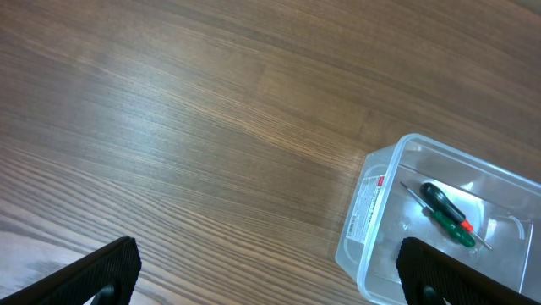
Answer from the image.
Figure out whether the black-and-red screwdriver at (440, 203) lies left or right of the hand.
Right, I think.
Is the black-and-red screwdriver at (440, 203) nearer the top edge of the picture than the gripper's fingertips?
Yes.
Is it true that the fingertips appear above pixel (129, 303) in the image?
Yes.
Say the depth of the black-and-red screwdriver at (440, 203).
Around 38.2 cm.
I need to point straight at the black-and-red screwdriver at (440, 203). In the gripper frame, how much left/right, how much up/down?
Move the gripper 23.8 cm right and 15.9 cm down.
